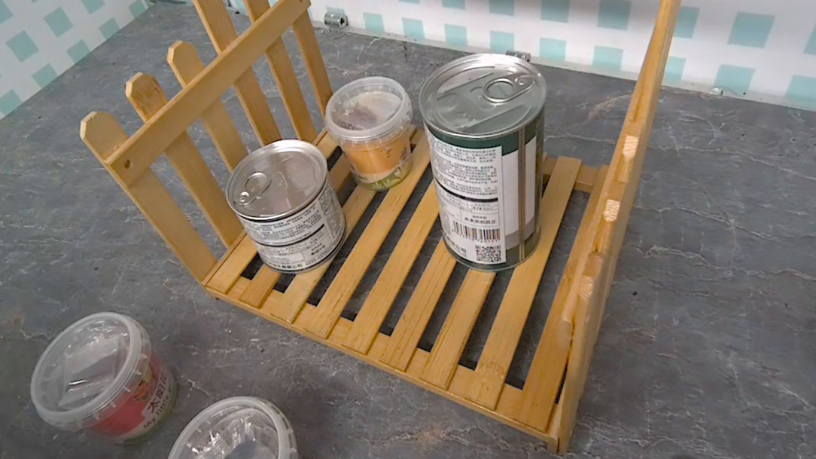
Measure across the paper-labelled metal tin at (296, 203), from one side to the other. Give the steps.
Actual span ≈ 6.9 cm
Opposite edges: (243, 225), (332, 189)
Span in pixels = √((332 - 243)² + (225 - 189)²) = 96 px
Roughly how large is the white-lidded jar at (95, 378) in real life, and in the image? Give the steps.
Actual span ≈ 8.2 cm
Opposite edges: (65, 329), (133, 439)
Span in pixels = √((133 - 65)² + (439 - 329)²) = 129 px
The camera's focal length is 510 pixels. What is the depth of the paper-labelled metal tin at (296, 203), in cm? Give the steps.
Depth = focal length · actual span / span in pixels = 510 · 6.9 / 96 = 36.7 cm
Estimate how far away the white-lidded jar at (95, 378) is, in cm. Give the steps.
Depth = focal length · actual span / span in pixels = 510 · 8.2 / 129 = 32.4 cm
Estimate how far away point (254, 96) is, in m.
0.419
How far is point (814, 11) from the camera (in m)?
0.438
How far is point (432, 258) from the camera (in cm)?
39.2
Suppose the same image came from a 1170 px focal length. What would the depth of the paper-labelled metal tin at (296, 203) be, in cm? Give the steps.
Depth = focal length · actual span / span in pixels = 1170 · 6.9 / 96 = 84.1 cm
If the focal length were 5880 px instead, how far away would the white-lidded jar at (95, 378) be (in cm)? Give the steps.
Depth = focal length · actual span / span in pixels = 5880 · 8.2 / 129 = 373.8 cm
